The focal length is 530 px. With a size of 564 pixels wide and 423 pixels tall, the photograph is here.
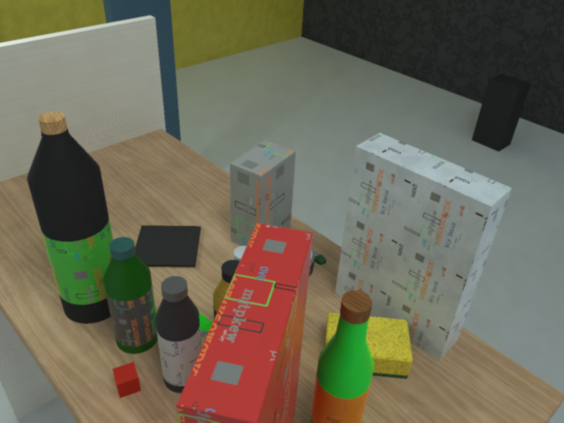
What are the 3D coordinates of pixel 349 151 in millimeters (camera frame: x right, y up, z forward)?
(337, 299, 2644)

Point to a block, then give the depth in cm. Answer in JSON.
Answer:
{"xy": [127, 379], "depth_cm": 67.3}

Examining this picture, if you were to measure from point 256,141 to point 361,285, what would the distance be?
195.8cm

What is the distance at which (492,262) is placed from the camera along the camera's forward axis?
78.72 inches

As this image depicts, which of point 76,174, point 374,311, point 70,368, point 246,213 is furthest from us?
point 246,213

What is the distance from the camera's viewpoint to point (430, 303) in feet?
2.354

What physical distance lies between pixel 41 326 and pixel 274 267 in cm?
48.0

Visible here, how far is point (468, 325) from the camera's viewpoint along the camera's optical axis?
1.735m

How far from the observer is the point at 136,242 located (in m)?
0.926

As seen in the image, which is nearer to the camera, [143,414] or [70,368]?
[143,414]

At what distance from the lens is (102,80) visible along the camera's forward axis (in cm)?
112.1

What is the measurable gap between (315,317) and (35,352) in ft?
1.314

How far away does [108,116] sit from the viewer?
1170 mm

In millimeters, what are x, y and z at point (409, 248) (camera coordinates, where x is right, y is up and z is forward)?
(169, -48, 704)

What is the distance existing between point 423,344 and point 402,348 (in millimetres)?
59

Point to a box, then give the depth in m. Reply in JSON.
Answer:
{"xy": [261, 190], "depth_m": 0.843}

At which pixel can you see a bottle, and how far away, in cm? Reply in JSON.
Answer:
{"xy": [130, 298], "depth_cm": 67.8}

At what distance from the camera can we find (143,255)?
90.0 centimetres

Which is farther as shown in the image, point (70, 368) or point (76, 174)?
point (70, 368)

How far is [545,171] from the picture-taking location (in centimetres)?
256.9
